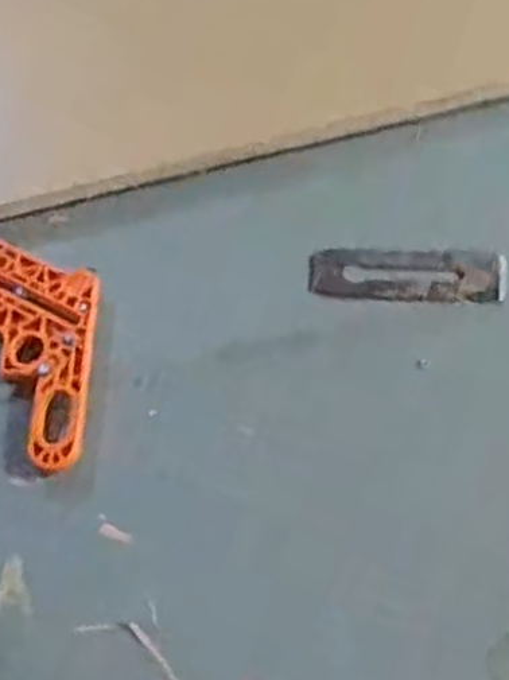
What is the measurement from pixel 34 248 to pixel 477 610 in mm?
412

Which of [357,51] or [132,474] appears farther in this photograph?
[357,51]

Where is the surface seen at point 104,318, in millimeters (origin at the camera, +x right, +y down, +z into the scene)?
(-113, -16, 715)

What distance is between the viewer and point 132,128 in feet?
3.60

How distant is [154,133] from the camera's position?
3.626 ft

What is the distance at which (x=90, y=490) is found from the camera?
660 millimetres

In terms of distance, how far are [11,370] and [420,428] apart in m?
0.30

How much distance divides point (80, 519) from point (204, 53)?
0.62 metres

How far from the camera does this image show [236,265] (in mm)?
740

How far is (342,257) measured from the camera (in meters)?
0.74

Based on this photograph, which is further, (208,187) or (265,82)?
(265,82)

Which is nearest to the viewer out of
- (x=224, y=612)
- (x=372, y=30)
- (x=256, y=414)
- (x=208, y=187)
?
(x=224, y=612)

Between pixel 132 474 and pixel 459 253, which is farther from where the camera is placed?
pixel 459 253

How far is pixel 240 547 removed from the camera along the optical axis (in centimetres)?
64.8

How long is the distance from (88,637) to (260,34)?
711 mm

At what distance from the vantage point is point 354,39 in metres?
1.08

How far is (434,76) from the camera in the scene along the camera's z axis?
3.549 ft

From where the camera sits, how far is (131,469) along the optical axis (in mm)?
666

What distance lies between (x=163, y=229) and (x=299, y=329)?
0.14 m

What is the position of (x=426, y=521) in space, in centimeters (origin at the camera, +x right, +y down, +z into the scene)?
(11.4, 12.1, 65.6)

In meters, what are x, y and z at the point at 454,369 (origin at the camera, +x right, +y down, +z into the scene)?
(0.144, 0.021, 0.704)

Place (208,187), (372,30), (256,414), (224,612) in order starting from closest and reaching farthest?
(224,612) → (256,414) → (208,187) → (372,30)

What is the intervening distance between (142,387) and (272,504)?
0.412ft
